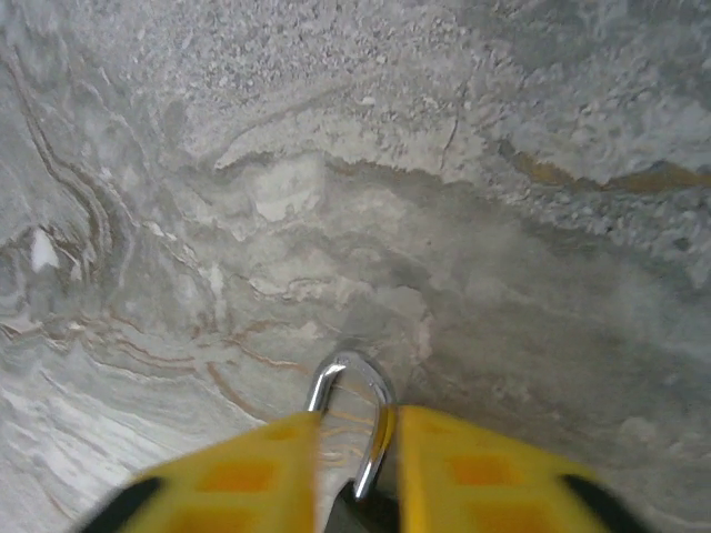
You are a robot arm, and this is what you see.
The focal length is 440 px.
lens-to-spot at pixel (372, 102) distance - 3.9 inches
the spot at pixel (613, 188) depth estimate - 3.0 inches
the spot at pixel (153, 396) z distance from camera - 5.9 inches
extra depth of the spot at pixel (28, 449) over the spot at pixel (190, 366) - 2.5 inches
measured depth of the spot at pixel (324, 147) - 4.2 inches
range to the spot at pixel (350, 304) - 4.2 inches
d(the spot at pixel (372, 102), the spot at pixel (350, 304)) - 1.9 inches
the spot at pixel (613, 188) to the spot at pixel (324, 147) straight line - 2.5 inches
